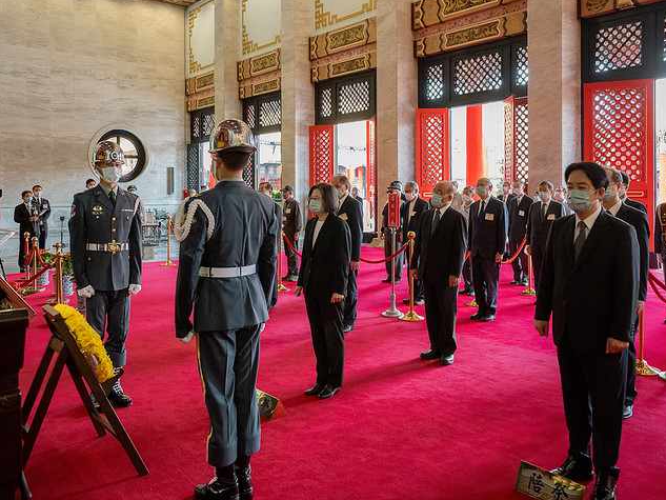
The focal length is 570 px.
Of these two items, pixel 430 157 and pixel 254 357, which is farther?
pixel 430 157

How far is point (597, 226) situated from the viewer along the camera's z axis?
106 inches

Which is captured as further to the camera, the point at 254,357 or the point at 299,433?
the point at 299,433

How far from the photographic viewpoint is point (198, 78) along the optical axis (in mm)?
18042

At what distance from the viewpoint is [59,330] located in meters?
2.91

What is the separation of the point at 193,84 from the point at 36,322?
13113mm

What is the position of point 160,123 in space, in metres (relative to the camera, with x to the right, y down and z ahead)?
(-5.50, -4.03, 18.28)

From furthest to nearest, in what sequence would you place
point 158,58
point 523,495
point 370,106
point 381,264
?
point 158,58 > point 370,106 > point 381,264 > point 523,495

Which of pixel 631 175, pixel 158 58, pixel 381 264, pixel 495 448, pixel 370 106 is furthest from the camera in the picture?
pixel 158 58

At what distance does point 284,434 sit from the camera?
3.55m

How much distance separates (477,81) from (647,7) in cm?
319

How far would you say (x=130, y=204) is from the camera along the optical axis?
423 centimetres

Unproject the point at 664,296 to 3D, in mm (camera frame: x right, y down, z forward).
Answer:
(4441, 620, 7482)

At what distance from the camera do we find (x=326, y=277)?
4.19 metres

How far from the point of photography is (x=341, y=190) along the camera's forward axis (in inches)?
296

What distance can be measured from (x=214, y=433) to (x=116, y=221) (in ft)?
6.56

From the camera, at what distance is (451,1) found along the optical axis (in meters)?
10.7

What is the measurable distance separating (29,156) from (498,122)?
1390 cm

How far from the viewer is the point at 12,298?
2.87 meters

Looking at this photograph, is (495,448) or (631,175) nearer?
(495,448)

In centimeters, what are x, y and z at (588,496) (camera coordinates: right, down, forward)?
(125, 121, 277)

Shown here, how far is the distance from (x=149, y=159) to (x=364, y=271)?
1026 cm

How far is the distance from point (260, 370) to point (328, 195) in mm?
1648
